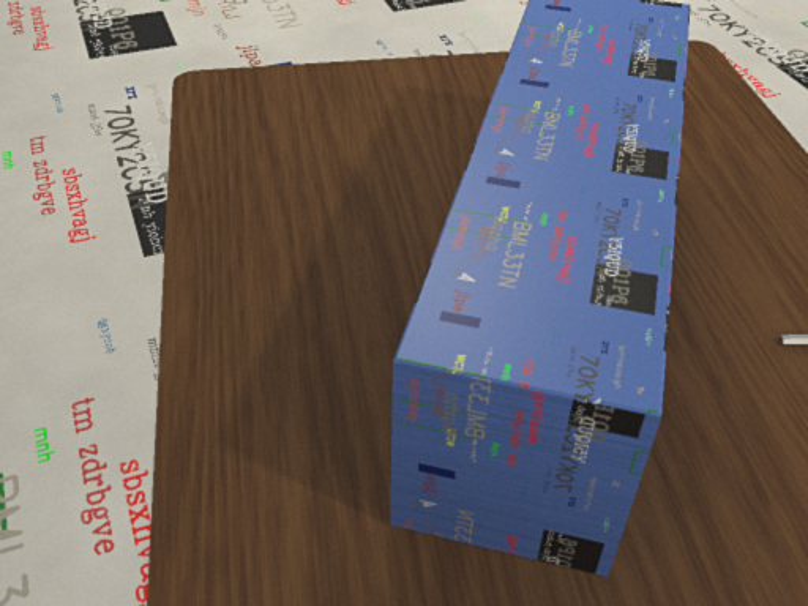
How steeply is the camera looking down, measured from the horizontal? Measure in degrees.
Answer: 43
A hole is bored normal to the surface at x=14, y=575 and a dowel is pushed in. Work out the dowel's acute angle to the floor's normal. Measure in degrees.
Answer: 0
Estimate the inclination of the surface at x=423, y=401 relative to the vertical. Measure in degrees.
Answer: 0
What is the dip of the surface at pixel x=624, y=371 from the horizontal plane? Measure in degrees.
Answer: 0
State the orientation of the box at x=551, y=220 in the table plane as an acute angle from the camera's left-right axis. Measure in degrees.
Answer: 75
